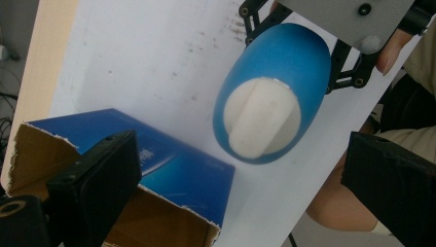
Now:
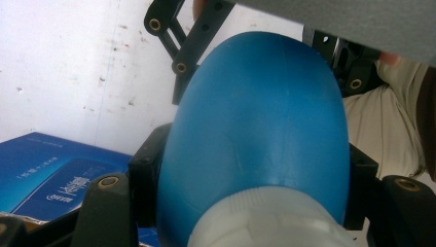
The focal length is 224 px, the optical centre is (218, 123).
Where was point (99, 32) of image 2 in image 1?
[181, 35]
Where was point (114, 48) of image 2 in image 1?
[190, 50]
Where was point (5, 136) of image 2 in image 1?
[91, 107]
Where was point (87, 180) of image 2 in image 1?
[152, 154]
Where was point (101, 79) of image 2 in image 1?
[173, 74]
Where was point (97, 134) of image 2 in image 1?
[160, 119]
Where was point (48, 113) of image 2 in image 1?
[126, 95]
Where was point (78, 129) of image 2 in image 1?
[146, 112]
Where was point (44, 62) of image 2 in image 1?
[133, 53]
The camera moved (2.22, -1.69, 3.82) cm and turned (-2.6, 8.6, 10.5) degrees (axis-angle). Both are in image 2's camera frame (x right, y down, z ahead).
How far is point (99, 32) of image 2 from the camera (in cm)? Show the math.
Match in image 1: (181, 35)
Lens distortion: small
Without the rotation = (181, 35) rotated by (2.6, -8.6, -10.5) degrees = (127, 31)
Shift in x = 127 - 99 = 28 px
Pixels from centre = 127 - 218 = -91 px
Depth = (focal length · move right - pixels from centre · move ahead) / shift = (224 · 2.22 - (-91) · 3.82) / 28 = (497.28 - (-347.62)) / 28 = 844.9 / 28 = 30.2 cm
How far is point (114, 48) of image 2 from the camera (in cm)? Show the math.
Match in image 1: (190, 50)
Lens distortion: small
Without the rotation = (190, 50) rotated by (2.6, -8.6, -10.5) degrees = (140, 46)
Shift in x = 140 - 114 = 26 px
Pixels from centre = 140 - 218 = -78 px
Depth = (focal length · move right - pixels from centre · move ahead) / shift = (224 · 2.22 - (-78) · 3.82) / 26 = (497.28 - (-297.96)) / 26 = 795.24 / 26 = 30.6 cm
